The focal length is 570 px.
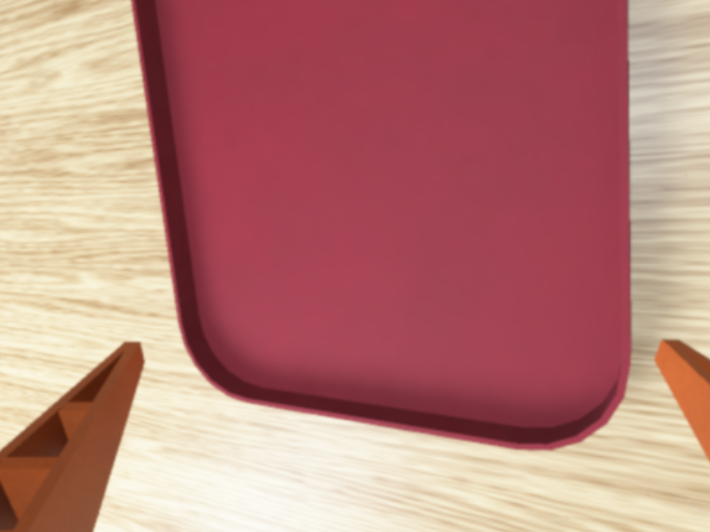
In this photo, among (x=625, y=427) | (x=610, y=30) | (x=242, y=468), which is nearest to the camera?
(x=610, y=30)

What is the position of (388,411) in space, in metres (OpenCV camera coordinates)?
(0.011, 0.051, 0.205)

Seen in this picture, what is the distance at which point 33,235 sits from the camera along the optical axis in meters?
0.282

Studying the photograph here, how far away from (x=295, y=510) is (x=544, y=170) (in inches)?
6.77

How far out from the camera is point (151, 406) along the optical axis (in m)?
0.270

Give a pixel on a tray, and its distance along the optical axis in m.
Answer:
(393, 148), 0.184 m

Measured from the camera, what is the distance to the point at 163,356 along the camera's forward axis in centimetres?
25.9

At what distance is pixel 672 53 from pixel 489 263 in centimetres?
7.4

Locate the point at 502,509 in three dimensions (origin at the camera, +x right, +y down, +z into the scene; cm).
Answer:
(5.0, 8.3, 20.1)

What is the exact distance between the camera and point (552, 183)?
16.6 cm

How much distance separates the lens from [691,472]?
17.2 cm

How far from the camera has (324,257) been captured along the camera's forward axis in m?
0.205

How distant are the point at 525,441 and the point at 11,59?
277mm

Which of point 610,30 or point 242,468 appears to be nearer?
point 610,30

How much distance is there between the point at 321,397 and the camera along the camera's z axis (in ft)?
0.719

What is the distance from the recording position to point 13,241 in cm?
29.0

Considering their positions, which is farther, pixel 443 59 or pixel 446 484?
pixel 446 484

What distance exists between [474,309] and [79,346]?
206 mm
